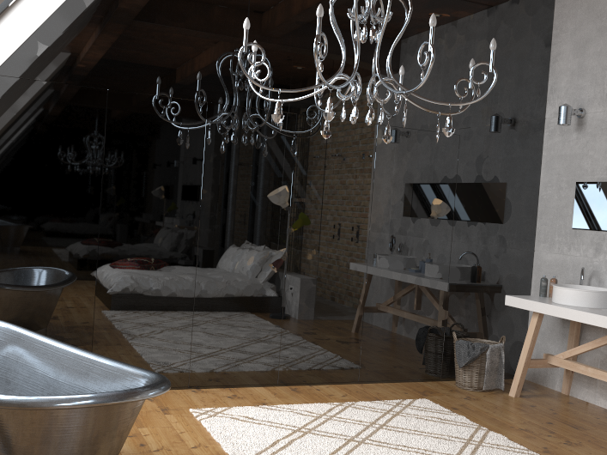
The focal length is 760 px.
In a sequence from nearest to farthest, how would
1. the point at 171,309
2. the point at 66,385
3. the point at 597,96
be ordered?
the point at 66,385
the point at 171,309
the point at 597,96

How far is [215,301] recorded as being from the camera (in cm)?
539

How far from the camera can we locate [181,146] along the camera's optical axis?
526 centimetres

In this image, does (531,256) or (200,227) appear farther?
(531,256)

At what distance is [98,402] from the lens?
274 centimetres

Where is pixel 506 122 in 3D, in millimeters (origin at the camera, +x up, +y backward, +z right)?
(870, -6234, 1683)

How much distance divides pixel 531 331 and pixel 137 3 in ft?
12.0

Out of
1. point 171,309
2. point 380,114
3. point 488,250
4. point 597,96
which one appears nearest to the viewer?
point 380,114

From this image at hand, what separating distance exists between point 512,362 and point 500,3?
118 inches

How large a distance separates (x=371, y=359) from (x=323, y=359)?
0.41 meters

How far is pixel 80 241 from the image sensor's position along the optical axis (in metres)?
5.04

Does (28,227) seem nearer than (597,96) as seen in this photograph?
Yes

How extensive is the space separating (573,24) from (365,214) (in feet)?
7.69

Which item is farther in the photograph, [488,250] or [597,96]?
[488,250]

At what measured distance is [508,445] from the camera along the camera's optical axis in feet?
14.6

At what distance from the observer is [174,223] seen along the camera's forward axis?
5263 millimetres

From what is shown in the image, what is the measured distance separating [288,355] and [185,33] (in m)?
2.40

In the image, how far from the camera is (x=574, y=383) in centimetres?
585

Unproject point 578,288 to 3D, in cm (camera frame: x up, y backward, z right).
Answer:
(-46, -568, 209)

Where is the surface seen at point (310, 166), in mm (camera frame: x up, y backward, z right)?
(450, -5611, 52)

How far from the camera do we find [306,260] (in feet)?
18.5

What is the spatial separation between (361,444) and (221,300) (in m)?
1.61

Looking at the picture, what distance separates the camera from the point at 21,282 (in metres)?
4.92
